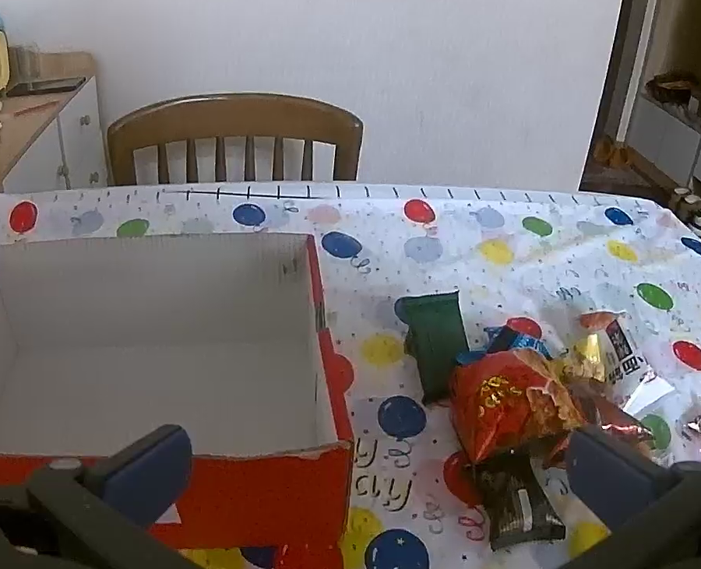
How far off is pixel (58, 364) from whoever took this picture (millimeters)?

about 452 mm

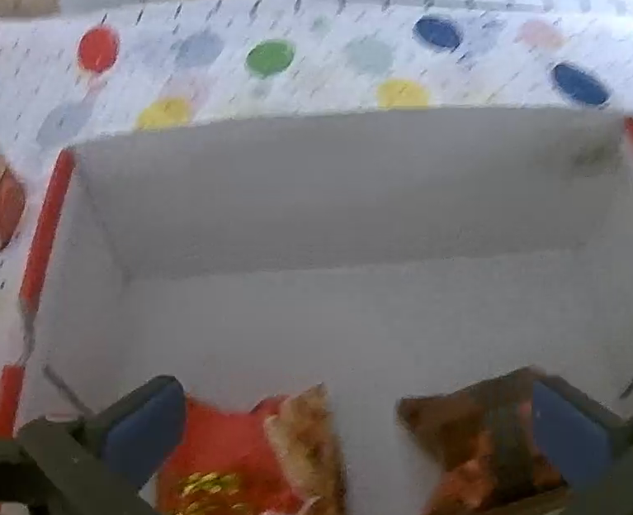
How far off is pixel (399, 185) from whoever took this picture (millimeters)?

about 298 mm

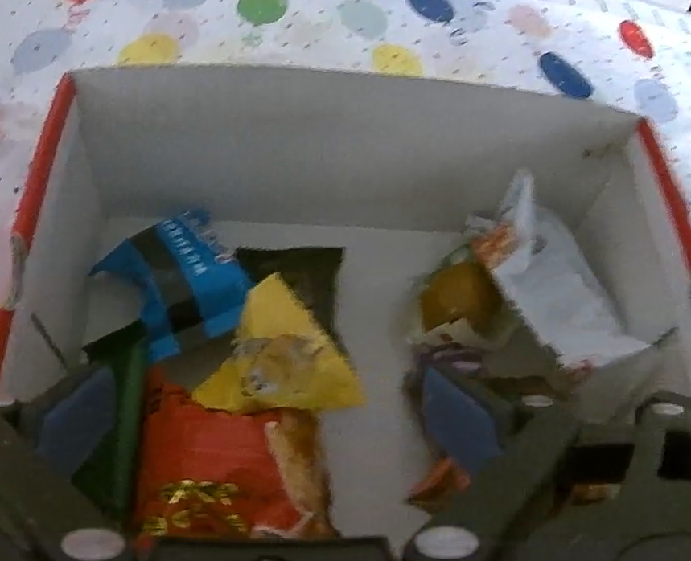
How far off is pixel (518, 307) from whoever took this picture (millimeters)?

about 264 mm

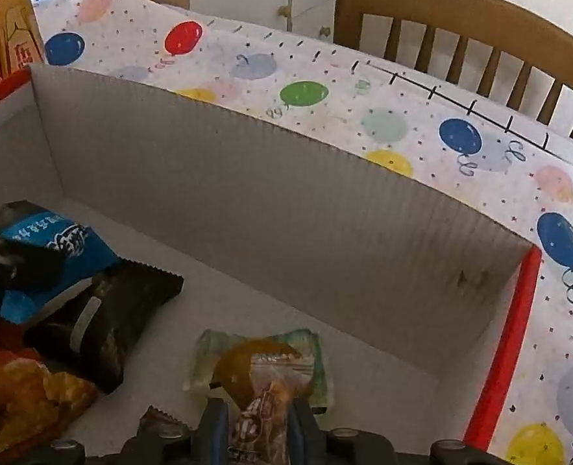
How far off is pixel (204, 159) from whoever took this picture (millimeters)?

about 224 mm

